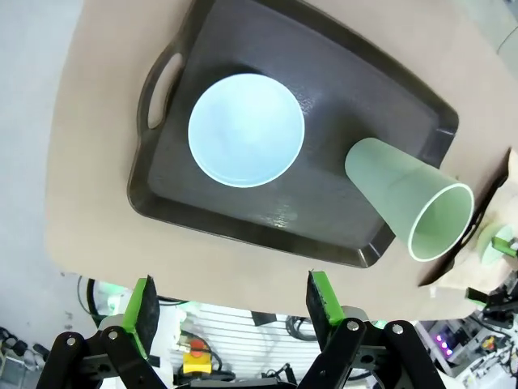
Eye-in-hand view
1. Which is nearer in depth, the pale green cup at column 425, row 206 or the black tray at column 354, row 93?
Options: the pale green cup | the black tray
the pale green cup
2. is the light blue bowl at column 247, row 119 thinner than 57 millimeters across
Options: Yes | No
No
3. So how far away from us is the light blue bowl at column 247, row 119 in this picture?
Options: 316 millimeters | 600 millimeters
316 millimeters
4. Not the pixel distance, the real one: how far is the black tray at column 354, row 93 from the light blue bowl at column 247, row 119?
Options: 138 millimeters | 284 millimeters
138 millimeters
